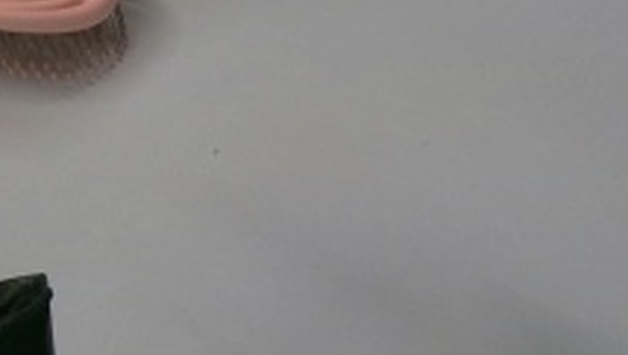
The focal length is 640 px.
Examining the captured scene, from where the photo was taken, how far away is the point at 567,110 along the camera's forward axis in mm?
209

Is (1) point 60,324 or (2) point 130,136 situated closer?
(1) point 60,324

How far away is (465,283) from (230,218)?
0.073 meters

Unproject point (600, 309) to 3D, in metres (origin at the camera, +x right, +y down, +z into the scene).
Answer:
(0.072, 0.033, 0.159)

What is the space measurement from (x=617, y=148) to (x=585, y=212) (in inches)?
1.11

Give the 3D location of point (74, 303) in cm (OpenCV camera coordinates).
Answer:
(-6.9, 3.7, 18.1)

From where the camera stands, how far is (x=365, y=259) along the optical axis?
179 millimetres

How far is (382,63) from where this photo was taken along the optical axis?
0.236 m

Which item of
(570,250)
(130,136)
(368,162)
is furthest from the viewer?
(130,136)

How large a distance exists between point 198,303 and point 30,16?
0.134 m

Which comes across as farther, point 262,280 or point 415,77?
point 415,77

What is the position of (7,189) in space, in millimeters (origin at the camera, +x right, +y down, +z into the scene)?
(-105, 4, 216)

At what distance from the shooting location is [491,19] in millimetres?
246

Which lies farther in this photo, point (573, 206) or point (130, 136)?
point (130, 136)

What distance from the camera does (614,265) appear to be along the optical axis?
6.59 inches

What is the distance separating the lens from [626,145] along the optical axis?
0.196 metres

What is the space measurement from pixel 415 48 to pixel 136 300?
0.134 m

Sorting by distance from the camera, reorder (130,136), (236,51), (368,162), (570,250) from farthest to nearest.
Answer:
(236,51) → (130,136) → (368,162) → (570,250)

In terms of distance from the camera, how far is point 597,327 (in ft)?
0.512

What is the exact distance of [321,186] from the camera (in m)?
0.200

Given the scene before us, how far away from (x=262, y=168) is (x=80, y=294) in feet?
0.224

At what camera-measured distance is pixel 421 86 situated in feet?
0.740
